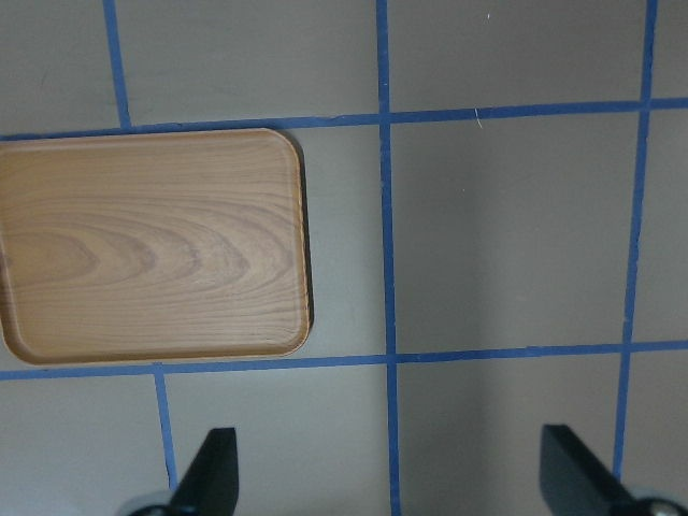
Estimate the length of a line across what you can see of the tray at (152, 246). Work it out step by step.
Real size: about 22.3 cm
Edge pixels: (146, 134), (157, 358)
Size in pixels = sqrt((157 - 146)^2 + (358 - 134)^2) = 224 px
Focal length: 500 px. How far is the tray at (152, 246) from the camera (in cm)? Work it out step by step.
Depth = focal length * real size / size in pixels = 500 * 22.3 / 224 = 49.8 cm
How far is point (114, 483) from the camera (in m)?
0.543
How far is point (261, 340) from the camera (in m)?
0.506
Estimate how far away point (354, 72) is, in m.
0.453
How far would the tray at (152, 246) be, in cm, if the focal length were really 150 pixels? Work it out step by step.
Depth = focal length * real size / size in pixels = 150 * 22.3 / 224 = 14.9 cm
